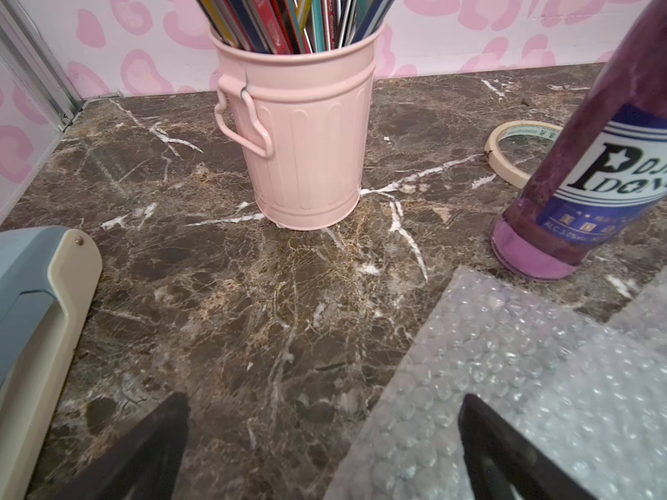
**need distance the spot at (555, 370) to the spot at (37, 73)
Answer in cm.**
55.1 cm

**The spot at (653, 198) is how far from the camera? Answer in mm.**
131 mm

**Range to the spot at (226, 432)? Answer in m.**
0.141 m

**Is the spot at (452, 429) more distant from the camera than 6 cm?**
yes

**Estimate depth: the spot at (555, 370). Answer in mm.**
165 mm

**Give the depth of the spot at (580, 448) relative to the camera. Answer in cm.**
14.1 cm

